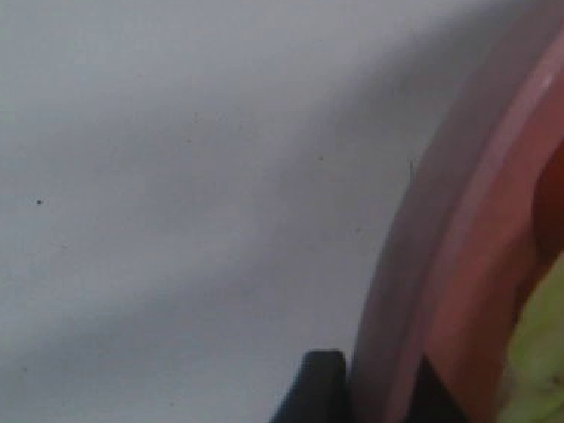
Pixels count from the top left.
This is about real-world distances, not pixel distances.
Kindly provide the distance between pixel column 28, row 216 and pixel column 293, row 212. 77 mm
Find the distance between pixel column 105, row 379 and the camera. 232 mm
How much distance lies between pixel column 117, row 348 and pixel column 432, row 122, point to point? 124 mm
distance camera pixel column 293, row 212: 237 mm
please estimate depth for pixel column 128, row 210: 221 mm
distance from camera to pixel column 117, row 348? 231 mm
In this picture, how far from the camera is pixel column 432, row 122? 244 mm
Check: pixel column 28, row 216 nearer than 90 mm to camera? no
